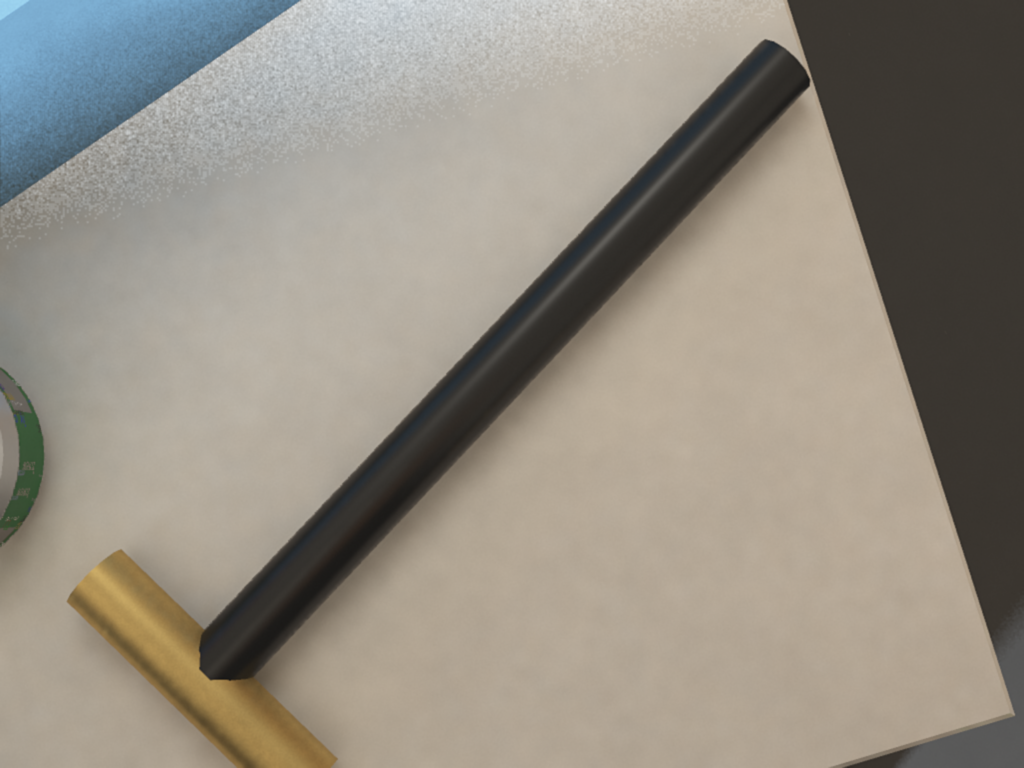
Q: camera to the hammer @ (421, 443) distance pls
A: About 19.4in
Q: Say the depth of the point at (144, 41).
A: About 18.9in
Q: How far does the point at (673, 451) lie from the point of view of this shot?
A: About 20.4in
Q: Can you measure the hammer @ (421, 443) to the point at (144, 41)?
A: About 6.7in
